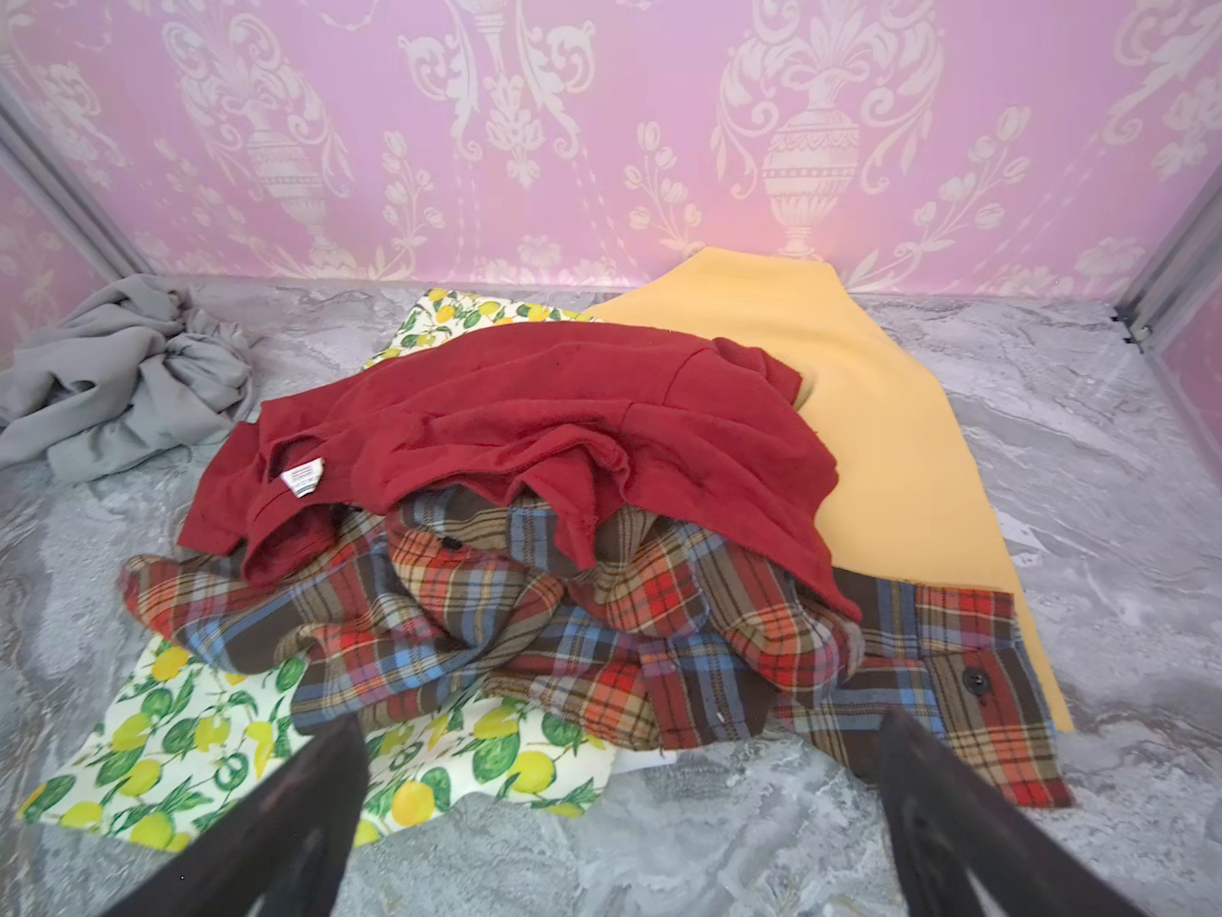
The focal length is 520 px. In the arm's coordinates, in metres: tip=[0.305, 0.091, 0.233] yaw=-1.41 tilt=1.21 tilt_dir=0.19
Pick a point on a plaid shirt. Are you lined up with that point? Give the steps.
Plaid shirt: at (680, 644)
Spot straight below the gripper: (655, 872)
Gap right in the picture ≈ 0.022 m
Gap up in the picture ≈ 0.084 m
Picture right, in the arm's axes = (cos(yaw), sin(yaw)) = (cos(-1.41), sin(-1.41)) = (0.160, -0.987)
Picture up, in the arm's axes = (-sin(yaw), cos(yaw)) = (0.987, 0.160)
Move = gap right × picture right + gap up × picture up = 0.022 × (0.160, -0.987) + 0.084 × (0.987, 0.160) = (0.086, -0.008) m
Target = tip + move = (0.305, 0.091) + (0.086, -0.008) = (0.391, 0.083) m
Length of the move = √(0.086² + (-0.008)²) = 0.086 m
Lined up (within 0.02 m)? 0.086 ≥ 0.02, so no
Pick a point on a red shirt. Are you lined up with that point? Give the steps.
Red shirt: at (609, 415)
Spot straight below the gripper: (655, 872)
Gap right in the picture ≈ -0.010 m
Gap up in the picture ≈ 0.189 m
Picture right, in the arm's axes = (cos(yaw), sin(yaw)) = (cos(-1.41), sin(-1.41)) = (0.160, -0.987)
Picture up, in the arm's axes = (-sin(yaw), cos(yaw)) = (0.987, 0.160)
Move = gap right × picture right + gap up × picture up = -0.010 × (0.160, -0.987) + 0.189 × (0.987, 0.160) = (0.185, 0.040) m
Target = tip + move = (0.305, 0.091) + (0.185, 0.040) = (0.490, 0.131) m
Length of the move = √(0.185² + 0.040²) = 0.189 m
Lined up (within 0.02 m)? 0.189 ≥ 0.02, so no
